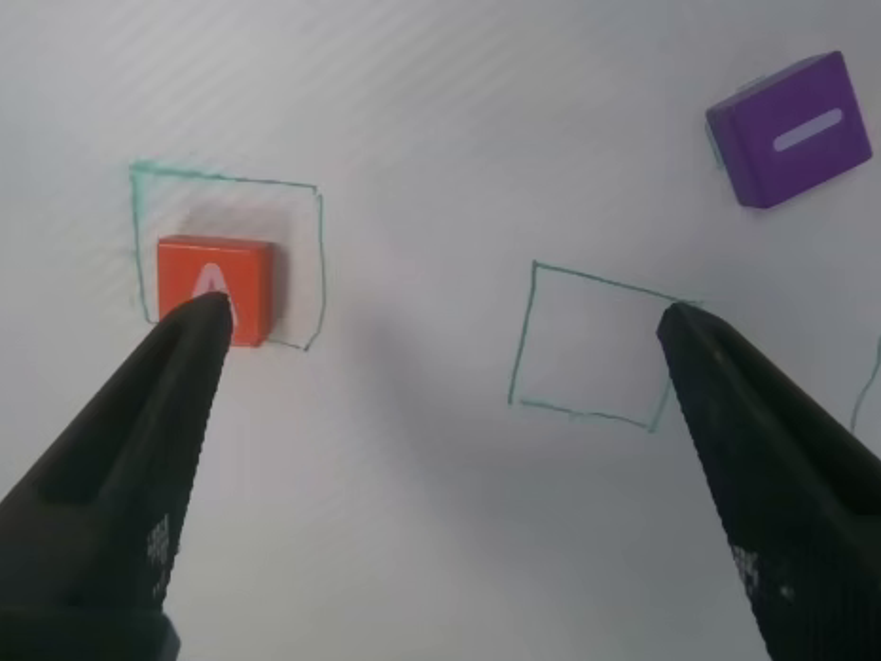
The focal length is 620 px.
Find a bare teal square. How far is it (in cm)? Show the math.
Location: (592, 345)
Edges: (583, 415), (610, 281)
Size in the image = sqrt((610 - 583)^2 + (415 - 281)^2) = 137 px
Actual size: about 4.4 cm
Depth = focal length * actual size / size in the image = 620 * 4.4 / 137 = 19.9 cm
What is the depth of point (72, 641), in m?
0.06
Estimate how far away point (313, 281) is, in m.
0.19
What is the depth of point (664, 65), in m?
0.17
